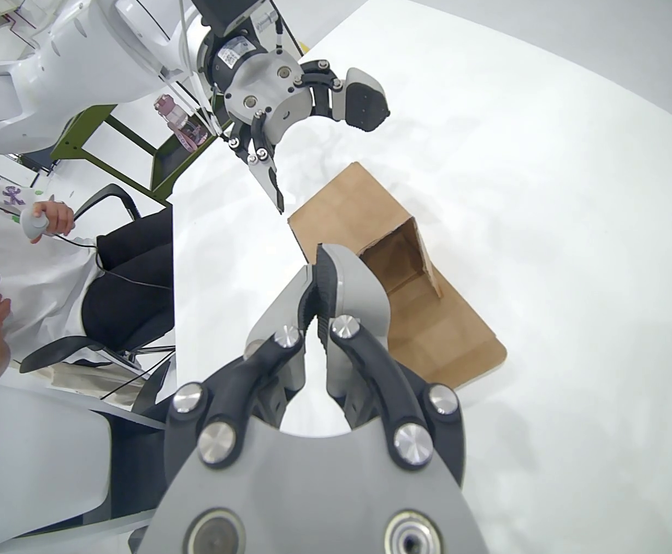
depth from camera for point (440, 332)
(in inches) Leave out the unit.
8.6
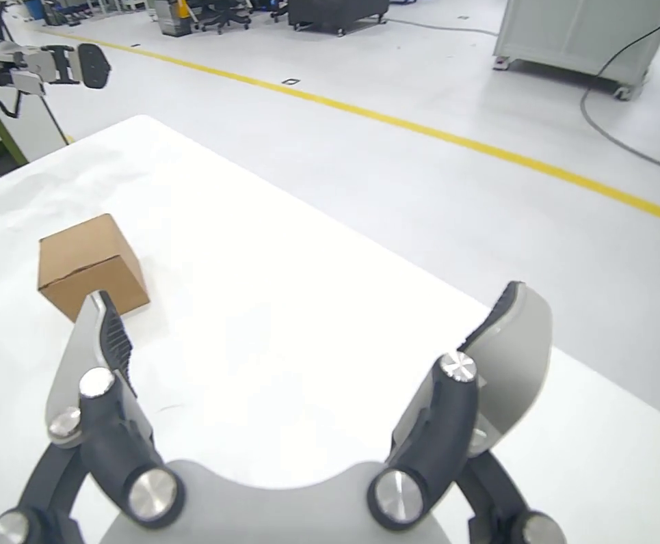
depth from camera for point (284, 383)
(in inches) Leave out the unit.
12.2
